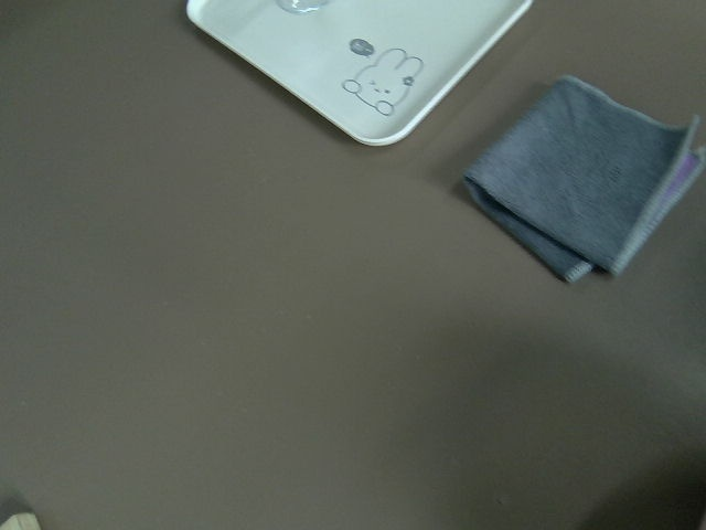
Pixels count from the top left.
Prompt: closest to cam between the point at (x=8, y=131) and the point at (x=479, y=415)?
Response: The point at (x=479, y=415)

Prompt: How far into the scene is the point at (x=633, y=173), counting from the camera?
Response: 37.8 cm

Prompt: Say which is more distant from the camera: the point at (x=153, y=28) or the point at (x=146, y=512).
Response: The point at (x=153, y=28)

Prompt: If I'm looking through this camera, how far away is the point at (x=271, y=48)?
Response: 50.7 cm

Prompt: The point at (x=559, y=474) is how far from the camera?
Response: 31.8 cm

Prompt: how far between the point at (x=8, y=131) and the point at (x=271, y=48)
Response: 30.7 cm

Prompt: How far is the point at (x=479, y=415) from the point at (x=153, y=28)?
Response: 52.1 cm

